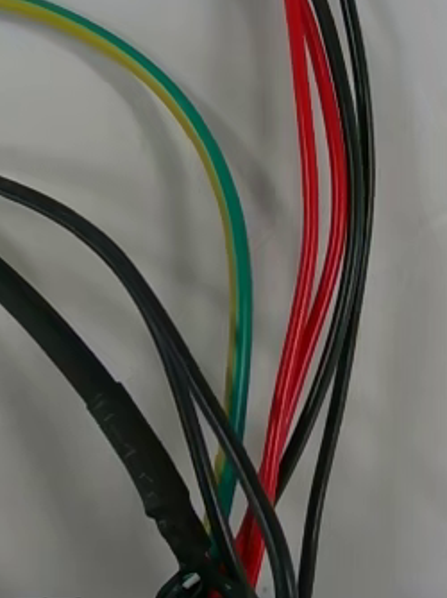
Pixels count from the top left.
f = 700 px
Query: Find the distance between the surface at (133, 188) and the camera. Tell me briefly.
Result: Looks like 12.0 centimetres.
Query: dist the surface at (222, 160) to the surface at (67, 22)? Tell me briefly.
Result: Around 3.6 centimetres.
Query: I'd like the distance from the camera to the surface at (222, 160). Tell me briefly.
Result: That's 11.9 centimetres.
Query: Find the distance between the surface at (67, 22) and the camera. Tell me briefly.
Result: Estimated at 12.1 centimetres.
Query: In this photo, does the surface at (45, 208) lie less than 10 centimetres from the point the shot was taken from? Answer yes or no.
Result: No
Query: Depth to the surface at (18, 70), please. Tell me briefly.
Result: The surface at (18, 70) sits about 12.1 centimetres away.
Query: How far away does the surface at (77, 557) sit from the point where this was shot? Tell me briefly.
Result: Approximately 11.8 centimetres.
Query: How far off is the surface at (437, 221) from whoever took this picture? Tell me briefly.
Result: It's roughly 11.9 centimetres from the lens.
